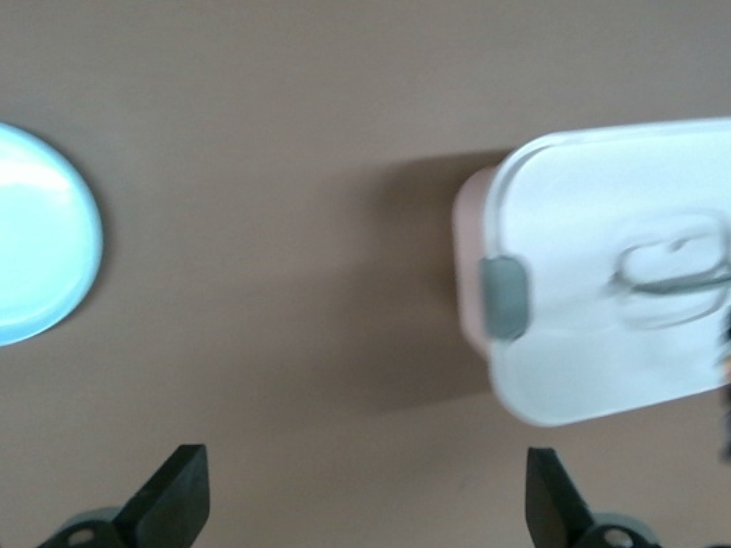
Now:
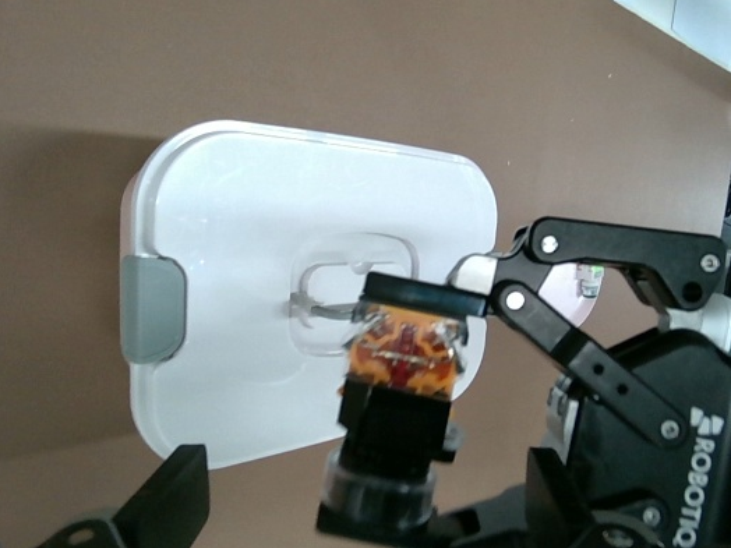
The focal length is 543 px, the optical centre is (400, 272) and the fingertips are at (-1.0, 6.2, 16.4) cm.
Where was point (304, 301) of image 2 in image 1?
[624, 281]
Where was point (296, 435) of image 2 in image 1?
[629, 398]
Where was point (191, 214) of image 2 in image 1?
[530, 218]
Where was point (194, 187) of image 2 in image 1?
[531, 196]
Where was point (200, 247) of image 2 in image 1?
[539, 245]
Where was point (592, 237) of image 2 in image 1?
out of view
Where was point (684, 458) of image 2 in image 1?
out of view
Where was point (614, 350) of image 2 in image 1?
out of view
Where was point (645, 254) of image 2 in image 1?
out of view
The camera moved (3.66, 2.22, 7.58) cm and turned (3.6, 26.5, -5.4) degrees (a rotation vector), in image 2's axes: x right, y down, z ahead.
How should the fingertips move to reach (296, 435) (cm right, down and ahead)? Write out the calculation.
Same point in image 1: (629, 398)
Lens distortion: small
With the camera's turn undone = (629, 398) rotated by (-3.6, -26.5, 5.4) degrees = (354, 433)
Disparity in x = 354 − 296 = 58 px
Pixels from centre = 354 − 400 = -46 px
Depth = (focal length × move right − pixels from centre × move ahead) / disparity = (543 × 3.66 − (-46) × 7.58) / 58 = (1987.38 − (-348.68)) / 58 = 2336.06 / 58 = 40.3 cm
Right of the camera = (x − centre x) × depth / focal length = (296 − 400) × 40.3 / 543 = -7.7 cm
Down from the camera = (y − centre y) × depth / focal length = (435 − 272) × 40.3 / 543 = 12.1 cm
From the fingertips = (right, down, depth) − fingertips = (-7.7, 12.1, 40.3) − (-1.0, 6.2, 16.4) = (-6.7, 5.9, 23.9) cm
Would the fingertips close on that exact spot? no
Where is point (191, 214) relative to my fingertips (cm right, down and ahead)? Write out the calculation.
Same point in image 1: (530, 218)
Lens distortion: small
With the camera's turn undone = (530, 218) rotated by (-3.6, -26.5, 5.4) degrees = (277, 253)
Disparity in x = 277 − 191 = 86 px
Pixels from centre = 277 − 400 = -123 px
Depth = (focal length × move right − pixels from centre × move ahead) / disparity = (543 × 3.66 − (-123) × 7.58) / 86 = (1987.38 − (-932.34)) / 86 = 2919.72 / 86 = 34.0 cm
Right of the camera = (x − centre x) × depth / focal length = (191 − 400) × 34.0 / 543 = -13.1 cm
Down from the camera = (y − centre y) × depth / focal length = (214 − 272) × 34.0 / 543 = -3.6 cm
From the fingertips = (right, down, depth) − fingertips = (-13.1, -3.6, 34.0) − (-1.0, 6.2, 16.4) = (-12.1, -9.8, 17.6) cm
Would the fingertips close on that exact spot? no
